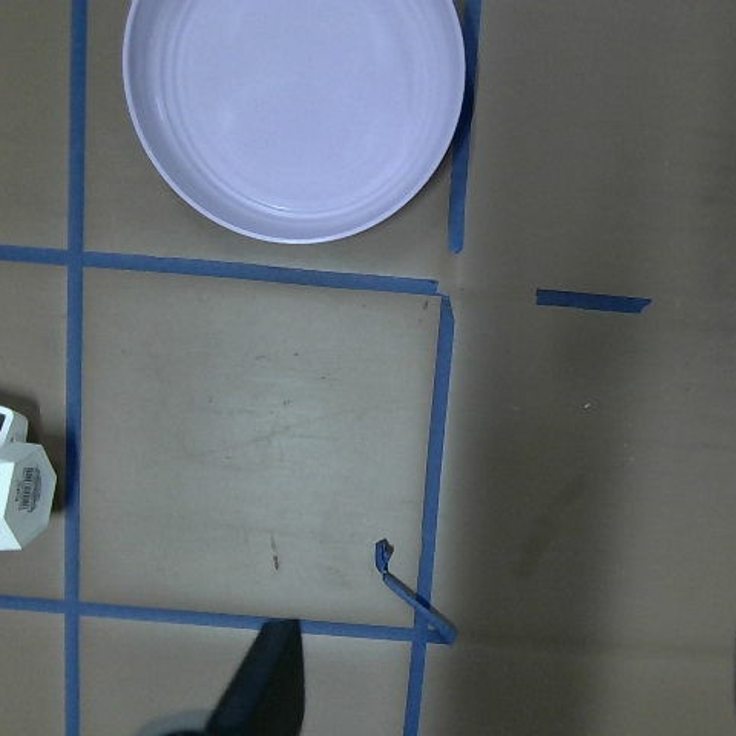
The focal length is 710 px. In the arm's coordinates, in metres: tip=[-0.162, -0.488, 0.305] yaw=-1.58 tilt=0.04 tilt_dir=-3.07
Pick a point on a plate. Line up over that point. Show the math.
Plate: pixel (296, 118)
Spot straight below the gripper: (486, 391)
Gap right in the picture ≈ -0.116 m
Gap up in the picture ≈ 0.173 m
Picture right, in the arm's axes = (cos(yaw), sin(yaw)) = (cos(-1.58), sin(-1.58)) = (-0.009, -1.000)
Picture up, in the arm's axes = (-sin(yaw), cos(yaw)) = (1.000, -0.009)
Move = gap right * picture right + gap up * picture up = -0.116 * (-0.009, -1.000) + 0.173 * (1.000, -0.009) = (0.174, 0.114) m
New position = tip + move = (-0.162, -0.488) + (0.174, 0.114) = (0.012, -0.374) m
Distance to move = sqrt(0.174^2 + 0.114^2) = 0.208 m
Lined up already (within 0.02 m)? 0.208 >= 0.02, so no
